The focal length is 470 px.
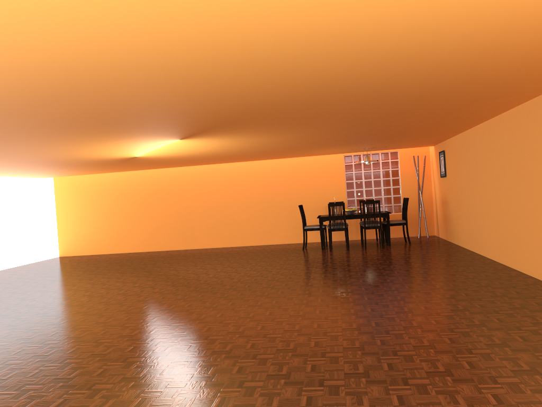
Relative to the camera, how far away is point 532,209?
15.0 feet

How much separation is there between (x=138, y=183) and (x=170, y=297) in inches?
221

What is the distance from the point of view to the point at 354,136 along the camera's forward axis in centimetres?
642

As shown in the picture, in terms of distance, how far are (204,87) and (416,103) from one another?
2077mm

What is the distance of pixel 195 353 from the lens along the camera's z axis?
303 cm

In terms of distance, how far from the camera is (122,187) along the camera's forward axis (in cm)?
1010

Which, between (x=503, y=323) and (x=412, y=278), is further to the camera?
(x=412, y=278)

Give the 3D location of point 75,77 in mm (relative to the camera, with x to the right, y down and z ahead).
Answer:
(-1091, -703, 2627)

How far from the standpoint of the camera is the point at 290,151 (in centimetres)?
780

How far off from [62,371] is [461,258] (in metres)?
4.97

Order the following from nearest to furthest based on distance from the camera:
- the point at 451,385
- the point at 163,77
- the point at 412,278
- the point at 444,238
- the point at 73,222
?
the point at 451,385
the point at 163,77
the point at 412,278
the point at 444,238
the point at 73,222

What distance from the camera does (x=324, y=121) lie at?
4.86m

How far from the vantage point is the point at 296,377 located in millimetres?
2510

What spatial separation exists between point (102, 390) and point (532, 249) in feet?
13.5

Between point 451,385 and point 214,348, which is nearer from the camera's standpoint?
point 451,385

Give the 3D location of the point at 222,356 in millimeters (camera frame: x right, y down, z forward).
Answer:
(-302, 956, 2927)

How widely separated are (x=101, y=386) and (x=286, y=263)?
4430 mm

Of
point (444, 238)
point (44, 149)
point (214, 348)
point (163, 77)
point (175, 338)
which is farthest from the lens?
point (444, 238)

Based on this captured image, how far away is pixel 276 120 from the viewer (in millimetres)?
4549

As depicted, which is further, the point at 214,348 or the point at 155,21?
the point at 214,348

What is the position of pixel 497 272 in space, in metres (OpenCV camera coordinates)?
(2.42, 0.74, 5.01)

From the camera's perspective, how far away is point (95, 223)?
1021 centimetres

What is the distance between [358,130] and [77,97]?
140 inches
